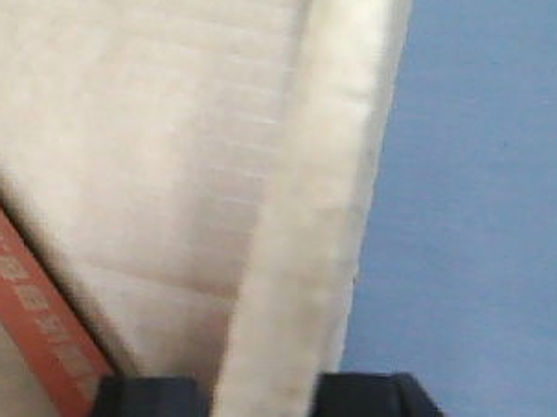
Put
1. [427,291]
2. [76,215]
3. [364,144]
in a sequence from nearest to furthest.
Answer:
[364,144], [76,215], [427,291]

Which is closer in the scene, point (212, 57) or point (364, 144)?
point (364, 144)

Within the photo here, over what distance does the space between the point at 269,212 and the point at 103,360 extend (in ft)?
0.457

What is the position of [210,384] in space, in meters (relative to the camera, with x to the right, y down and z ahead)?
(-0.022, 0.057, 0.295)

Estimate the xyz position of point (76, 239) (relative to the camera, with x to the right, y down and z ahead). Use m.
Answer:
(-0.056, 0.009, 0.250)

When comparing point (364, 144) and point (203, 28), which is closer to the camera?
point (364, 144)

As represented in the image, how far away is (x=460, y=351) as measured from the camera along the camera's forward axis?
1.545ft

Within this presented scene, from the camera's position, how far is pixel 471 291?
1.578 feet

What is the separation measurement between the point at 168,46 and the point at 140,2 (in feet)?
0.051

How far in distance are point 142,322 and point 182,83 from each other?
0.073m

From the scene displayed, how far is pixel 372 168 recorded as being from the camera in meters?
0.089

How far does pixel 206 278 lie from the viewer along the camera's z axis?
28.4 centimetres

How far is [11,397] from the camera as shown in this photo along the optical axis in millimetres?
157

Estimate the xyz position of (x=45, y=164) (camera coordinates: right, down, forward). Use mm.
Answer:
(-66, -13, 257)

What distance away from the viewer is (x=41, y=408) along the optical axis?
173 millimetres

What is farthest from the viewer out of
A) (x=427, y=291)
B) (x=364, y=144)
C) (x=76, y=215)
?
(x=427, y=291)

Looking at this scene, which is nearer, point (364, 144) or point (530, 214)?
point (364, 144)

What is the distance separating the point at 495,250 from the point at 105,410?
16.18 inches

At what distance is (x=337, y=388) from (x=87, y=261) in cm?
14.9

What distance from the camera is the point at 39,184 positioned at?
0.253 metres

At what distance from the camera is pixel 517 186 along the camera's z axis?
19.87 inches

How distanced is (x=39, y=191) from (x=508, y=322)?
302 millimetres

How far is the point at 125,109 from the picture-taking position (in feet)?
0.875
